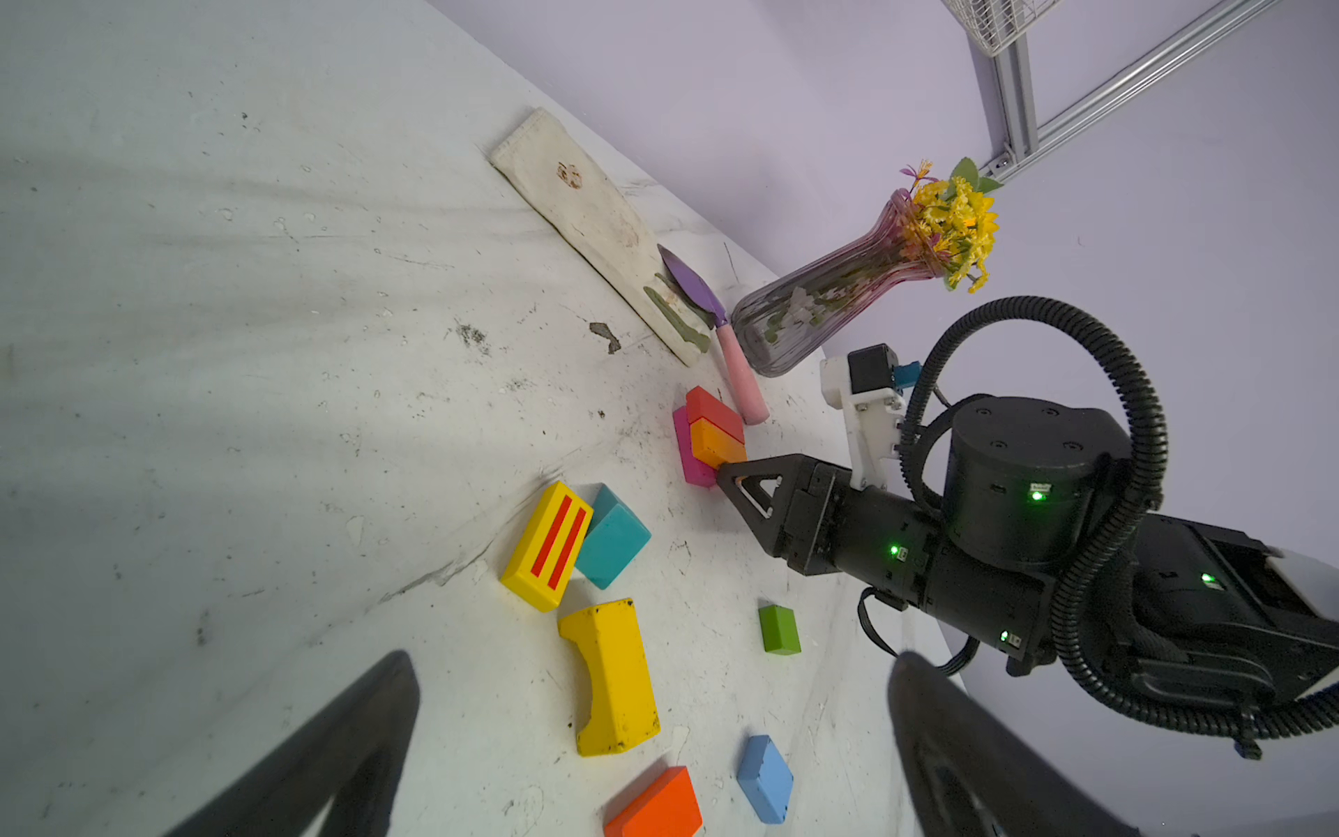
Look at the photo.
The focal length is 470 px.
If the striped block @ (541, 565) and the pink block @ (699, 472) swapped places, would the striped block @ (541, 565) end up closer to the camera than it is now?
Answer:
No.
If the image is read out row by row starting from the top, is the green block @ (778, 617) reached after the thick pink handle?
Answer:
Yes.
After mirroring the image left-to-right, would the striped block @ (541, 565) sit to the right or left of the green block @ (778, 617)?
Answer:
Right.
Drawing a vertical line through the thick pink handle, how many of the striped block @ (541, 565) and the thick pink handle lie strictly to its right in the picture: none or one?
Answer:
None.
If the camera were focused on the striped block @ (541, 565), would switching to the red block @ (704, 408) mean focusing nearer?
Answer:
No.
